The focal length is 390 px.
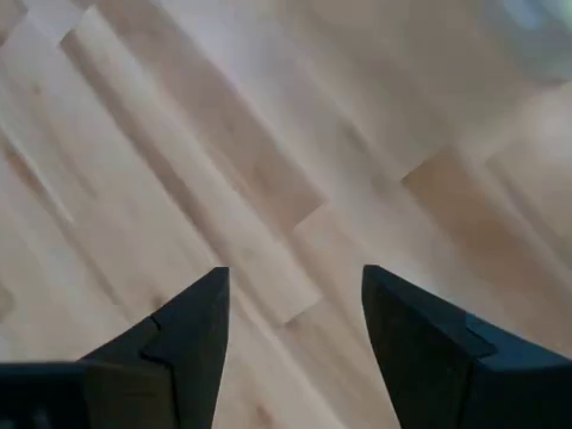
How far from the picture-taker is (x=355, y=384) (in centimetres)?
27.0

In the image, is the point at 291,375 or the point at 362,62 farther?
the point at 291,375

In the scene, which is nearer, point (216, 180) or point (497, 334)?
point (497, 334)

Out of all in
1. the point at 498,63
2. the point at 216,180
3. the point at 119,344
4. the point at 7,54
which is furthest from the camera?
the point at 7,54

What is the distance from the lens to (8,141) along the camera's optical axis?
1.038ft

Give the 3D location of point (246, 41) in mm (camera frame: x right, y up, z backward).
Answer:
(-28, 120, -265)

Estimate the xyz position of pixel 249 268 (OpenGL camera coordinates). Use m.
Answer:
(-0.027, -0.039, -0.279)

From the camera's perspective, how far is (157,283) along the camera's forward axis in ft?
0.97

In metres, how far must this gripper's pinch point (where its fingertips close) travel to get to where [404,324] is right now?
0.04

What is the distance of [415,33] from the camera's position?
0.24 m

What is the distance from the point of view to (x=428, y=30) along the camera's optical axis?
0.24m

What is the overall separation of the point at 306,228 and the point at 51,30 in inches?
10.17

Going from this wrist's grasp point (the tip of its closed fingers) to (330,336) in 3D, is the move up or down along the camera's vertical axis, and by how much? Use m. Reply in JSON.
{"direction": "down", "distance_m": 0.066}

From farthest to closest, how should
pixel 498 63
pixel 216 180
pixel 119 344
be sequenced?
pixel 216 180 → pixel 498 63 → pixel 119 344

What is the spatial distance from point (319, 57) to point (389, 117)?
6.0 cm

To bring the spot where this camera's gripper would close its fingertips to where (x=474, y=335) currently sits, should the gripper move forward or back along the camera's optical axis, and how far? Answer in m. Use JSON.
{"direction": "back", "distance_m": 0.042}

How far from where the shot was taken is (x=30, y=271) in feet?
1.06

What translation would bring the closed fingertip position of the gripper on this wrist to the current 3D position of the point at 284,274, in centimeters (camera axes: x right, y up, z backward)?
(-0.6, -2.4, -16.4)

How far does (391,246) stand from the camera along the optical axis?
0.26 metres

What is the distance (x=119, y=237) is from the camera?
0.30m

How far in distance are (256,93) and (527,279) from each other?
0.683ft

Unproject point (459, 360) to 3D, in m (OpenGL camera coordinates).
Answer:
(0.027, -0.023, -0.062)

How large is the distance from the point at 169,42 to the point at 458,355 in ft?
0.93

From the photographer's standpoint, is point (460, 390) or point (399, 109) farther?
point (399, 109)

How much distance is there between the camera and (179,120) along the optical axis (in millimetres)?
281

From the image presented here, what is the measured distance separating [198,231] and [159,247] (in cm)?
3.6

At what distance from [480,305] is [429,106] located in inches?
5.05
